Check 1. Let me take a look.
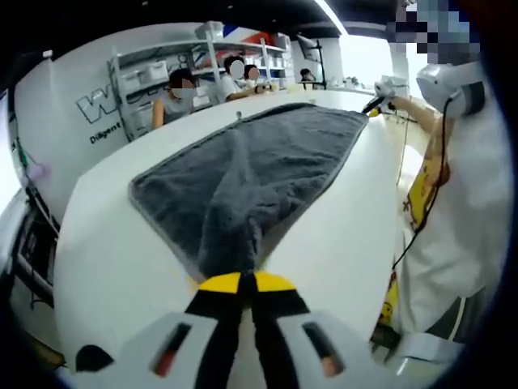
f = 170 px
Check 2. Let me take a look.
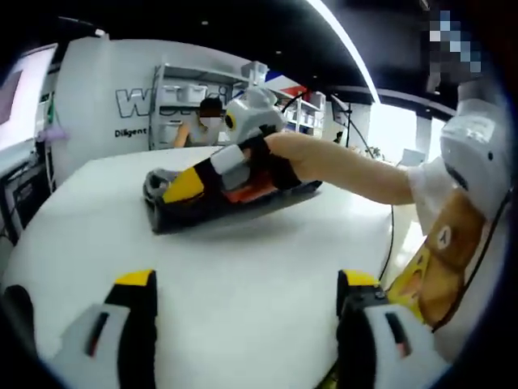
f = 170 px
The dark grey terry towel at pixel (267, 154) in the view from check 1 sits 27.9 centimetres from the camera.
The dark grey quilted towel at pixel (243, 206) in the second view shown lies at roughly 28.0 centimetres from the camera.
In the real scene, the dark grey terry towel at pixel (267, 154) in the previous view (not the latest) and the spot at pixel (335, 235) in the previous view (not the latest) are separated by 18.0 centimetres, point to point.
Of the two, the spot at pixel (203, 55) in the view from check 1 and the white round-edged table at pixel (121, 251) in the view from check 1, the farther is the spot at pixel (203, 55) in the view from check 1.
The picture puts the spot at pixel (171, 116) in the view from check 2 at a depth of 247.9 centimetres.
